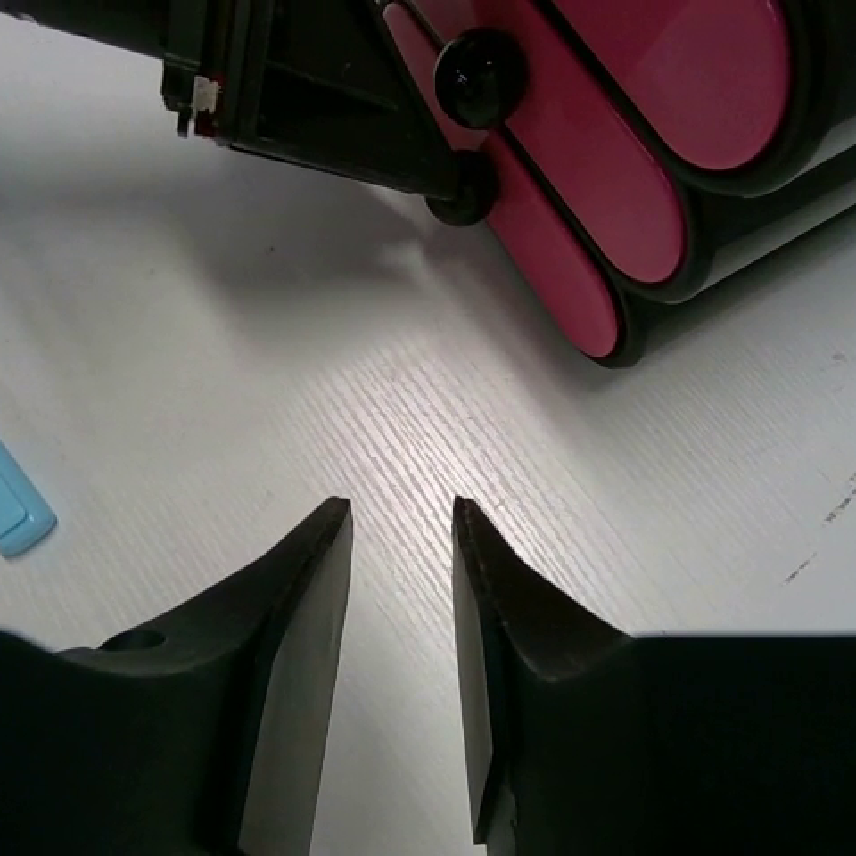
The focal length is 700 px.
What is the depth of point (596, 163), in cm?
21.7
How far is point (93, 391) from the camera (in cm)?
29.1
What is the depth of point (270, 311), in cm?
30.5
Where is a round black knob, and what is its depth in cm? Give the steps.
Location: (484, 70)
Edge pixels: (436, 79), (526, 79)
Size in pixels = 526 - 436 = 90 px
Actual size ~ 2.9 cm
Depth = focal length * actual size / size in pixels = 700 * 2.9 / 90 = 22.6 cm
